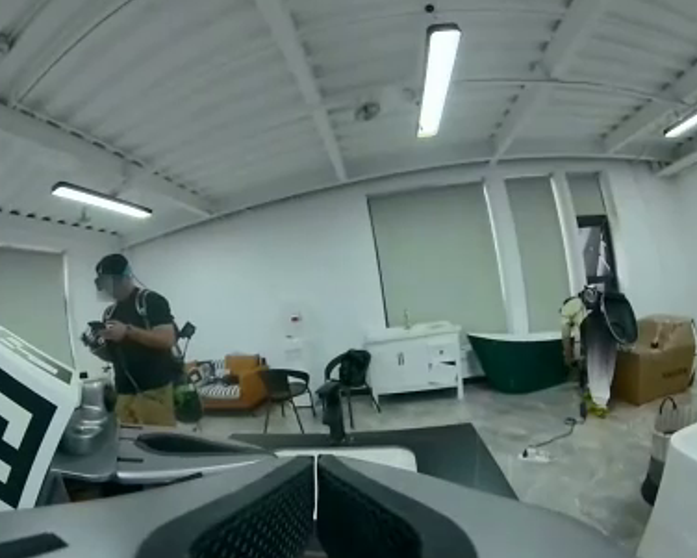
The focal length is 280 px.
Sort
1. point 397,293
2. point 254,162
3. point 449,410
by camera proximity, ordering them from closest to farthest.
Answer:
point 449,410 < point 254,162 < point 397,293

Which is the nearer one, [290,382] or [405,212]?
[290,382]

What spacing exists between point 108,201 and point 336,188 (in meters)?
2.633

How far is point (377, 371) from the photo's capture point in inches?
114.36

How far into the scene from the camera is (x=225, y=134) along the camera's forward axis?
2386mm

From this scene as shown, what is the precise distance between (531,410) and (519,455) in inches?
30.90

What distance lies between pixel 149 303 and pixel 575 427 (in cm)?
308.8

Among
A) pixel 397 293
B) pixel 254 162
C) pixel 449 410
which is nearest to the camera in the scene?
pixel 449 410

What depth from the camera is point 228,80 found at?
5.856 feet

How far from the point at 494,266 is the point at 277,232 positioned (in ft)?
9.358

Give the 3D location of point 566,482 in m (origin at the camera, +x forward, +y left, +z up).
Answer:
(1.155, -1.294, -1.116)

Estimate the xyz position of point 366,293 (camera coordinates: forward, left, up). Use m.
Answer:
(3.491, -0.220, -0.182)

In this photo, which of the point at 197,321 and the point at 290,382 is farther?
the point at 197,321

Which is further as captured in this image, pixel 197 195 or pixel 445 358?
pixel 197 195

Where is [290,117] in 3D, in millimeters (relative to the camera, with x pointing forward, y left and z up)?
(2353, 496, 1457)

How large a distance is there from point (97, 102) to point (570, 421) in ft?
14.496

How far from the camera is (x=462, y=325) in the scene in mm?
3423

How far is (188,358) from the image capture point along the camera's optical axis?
12.009 ft

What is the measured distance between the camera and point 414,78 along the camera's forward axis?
2.111 meters

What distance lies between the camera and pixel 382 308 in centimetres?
345.3

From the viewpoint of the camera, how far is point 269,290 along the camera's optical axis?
361.8 centimetres

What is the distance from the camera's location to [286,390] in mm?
2461

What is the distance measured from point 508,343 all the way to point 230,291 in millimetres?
3438
